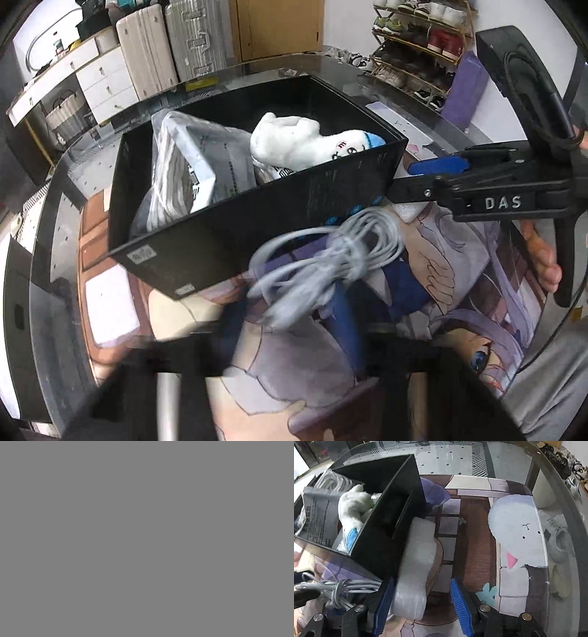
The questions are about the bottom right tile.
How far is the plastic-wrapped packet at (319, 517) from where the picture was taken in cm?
14.7
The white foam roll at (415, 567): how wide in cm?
2.5
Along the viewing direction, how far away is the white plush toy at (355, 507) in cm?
12.4
